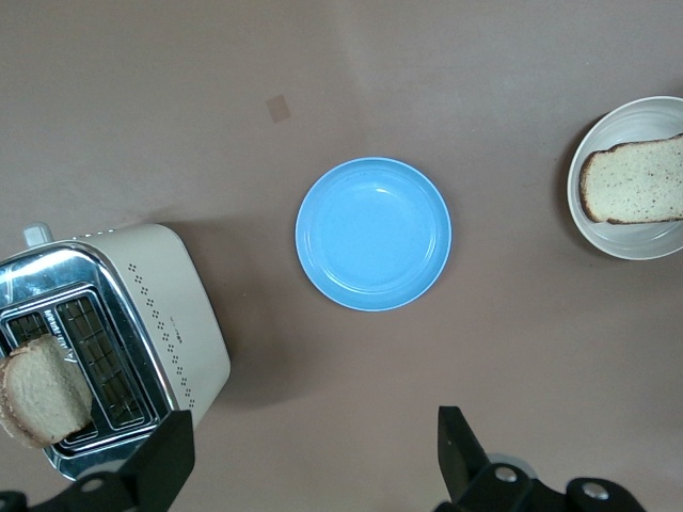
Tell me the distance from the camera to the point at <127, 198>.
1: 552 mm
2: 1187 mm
1
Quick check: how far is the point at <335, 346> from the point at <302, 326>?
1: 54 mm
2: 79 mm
1
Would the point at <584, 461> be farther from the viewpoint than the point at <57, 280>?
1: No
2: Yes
2
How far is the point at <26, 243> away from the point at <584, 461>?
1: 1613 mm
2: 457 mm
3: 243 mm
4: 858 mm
4
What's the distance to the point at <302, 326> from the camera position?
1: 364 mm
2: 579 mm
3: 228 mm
2
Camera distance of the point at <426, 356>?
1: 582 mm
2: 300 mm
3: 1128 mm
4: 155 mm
1
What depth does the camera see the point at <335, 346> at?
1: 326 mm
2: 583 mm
2
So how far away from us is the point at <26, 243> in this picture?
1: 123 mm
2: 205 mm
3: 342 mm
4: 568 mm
4
